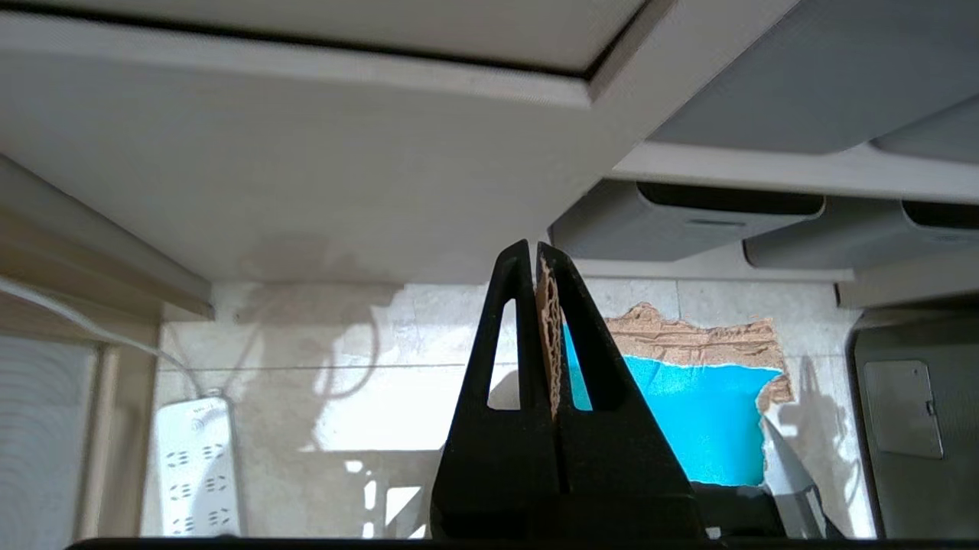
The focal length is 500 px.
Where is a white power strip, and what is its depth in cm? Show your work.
Pixel: (195, 457)
Edges: (157, 469), (235, 463)
Size in the image = sqrt((235 - 157)**2 + (469 - 463)**2) = 78 px
Actual size ~ 10.0 cm
Depth = focal length * actual size / size in the image = 500 * 10.0 / 78 = 64.1 cm
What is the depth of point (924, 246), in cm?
73.5
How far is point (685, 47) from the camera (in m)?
0.239
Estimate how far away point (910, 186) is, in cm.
48.9
